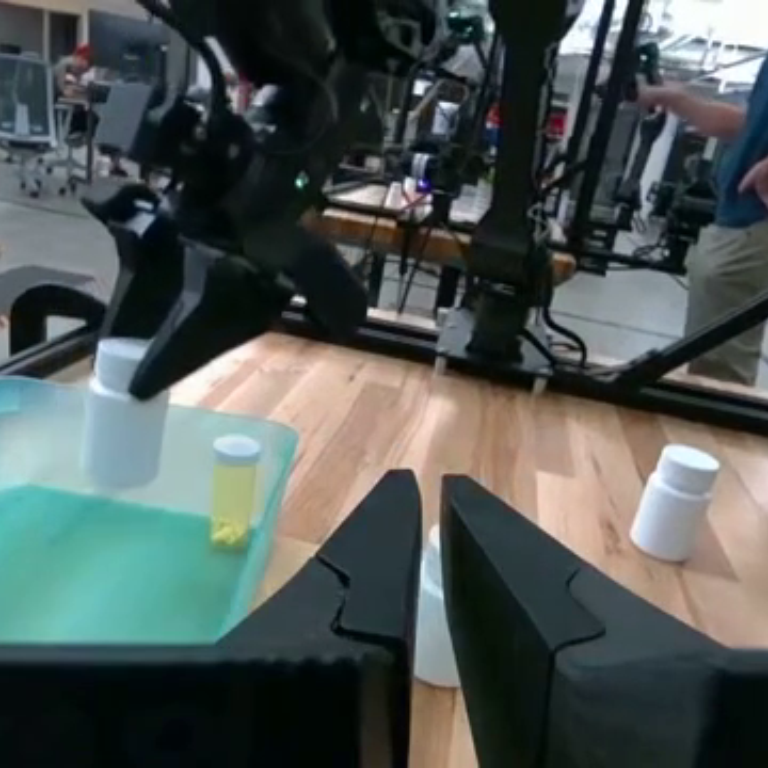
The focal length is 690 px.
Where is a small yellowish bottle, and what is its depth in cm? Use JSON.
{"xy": [235, 489], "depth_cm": 38.5}
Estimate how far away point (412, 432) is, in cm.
59.7
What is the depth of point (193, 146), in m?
0.31
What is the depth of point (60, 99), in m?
5.21
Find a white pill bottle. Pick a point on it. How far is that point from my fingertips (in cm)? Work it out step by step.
Where the fingertips would meet: pixel (436, 511), depth ≈ 11.0 cm
White pill bottle: pixel (120, 423), depth ≈ 35.3 cm
Forward = object depth - fingertip depth = 35.3 - 11.0 = 24.3 cm
Right of the fingertips ≈ -13.9 cm
Down from the fingertips ≈ -0.3 cm
Straight-line distance = sqrt(forward^2 + right^2 + down^2) = sqrt(24.3^2 + (-13.9)^2 + (-0.3)^2) = 28.0 cm
